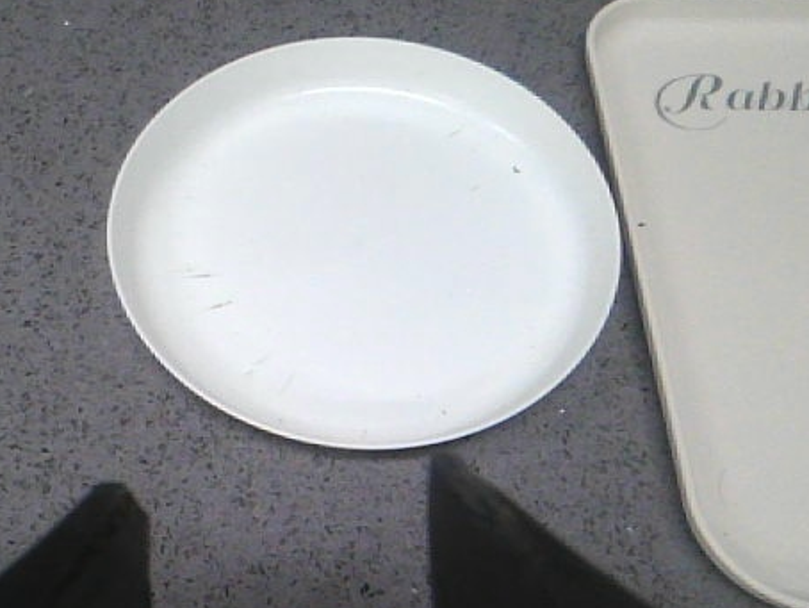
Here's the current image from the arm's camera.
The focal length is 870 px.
- I want a half-size crop that includes the tray @ (722, 90). Which half do I discard, right or left?
- left
- Scanning the photo from its right edge to its left, does the centre come before or after the tray @ (722, 90)?
- after
